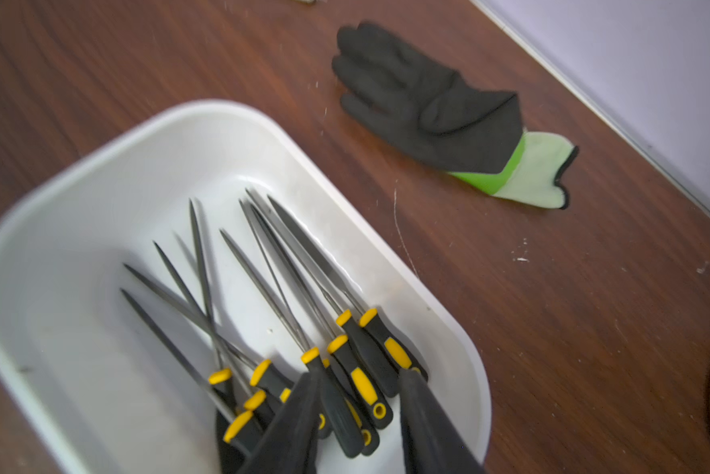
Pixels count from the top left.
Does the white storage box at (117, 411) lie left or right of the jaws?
left
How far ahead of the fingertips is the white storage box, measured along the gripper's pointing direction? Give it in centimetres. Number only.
2.7
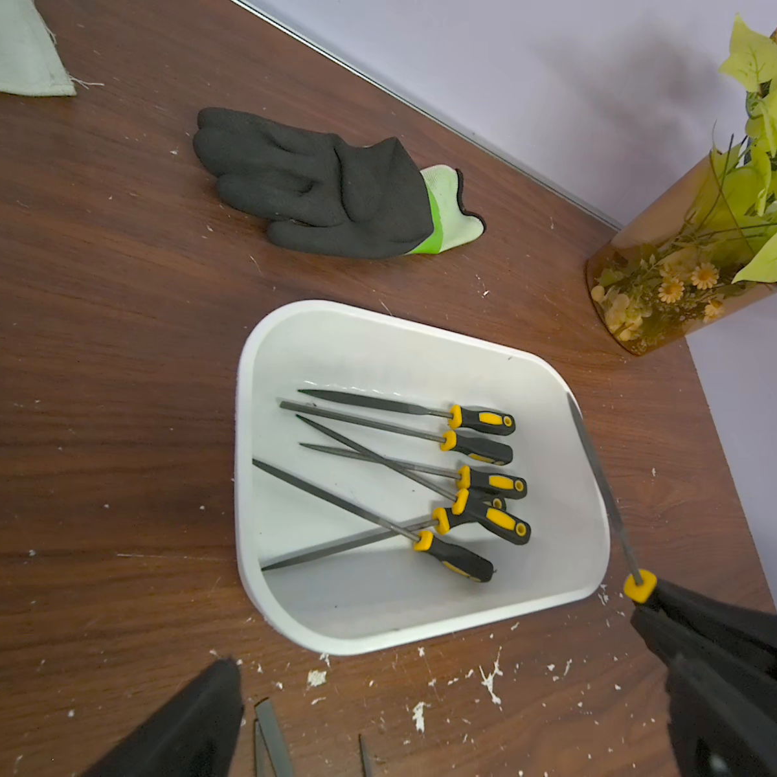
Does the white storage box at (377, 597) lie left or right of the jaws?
left
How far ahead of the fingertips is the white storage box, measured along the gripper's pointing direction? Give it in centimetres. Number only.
12.6
